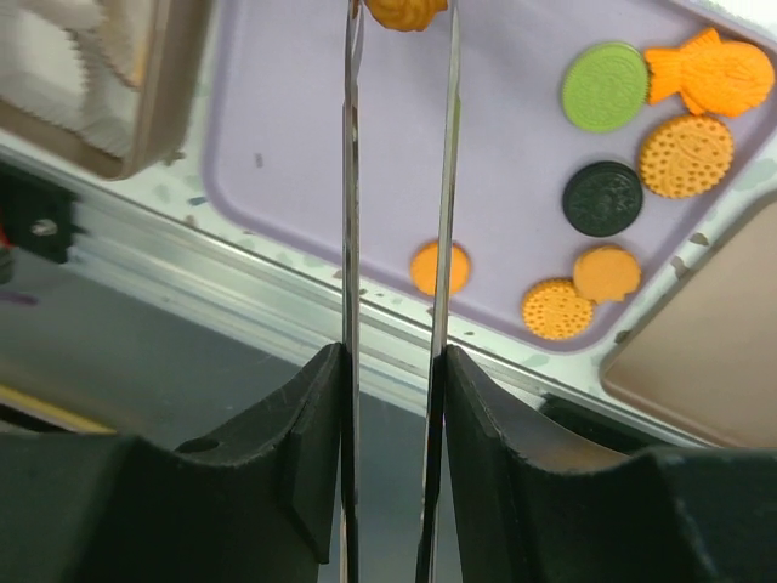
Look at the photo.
The photo shows the orange cookie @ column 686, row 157, relative to the purple tray @ column 271, row 175, on the right.
To reach the orange fish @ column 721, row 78, the purple tray @ column 271, row 175 would have to move horizontally in the image, toward the right.
Horizontally, the gripper falls on this side of the black disc @ column 602, row 194 in the photo: left
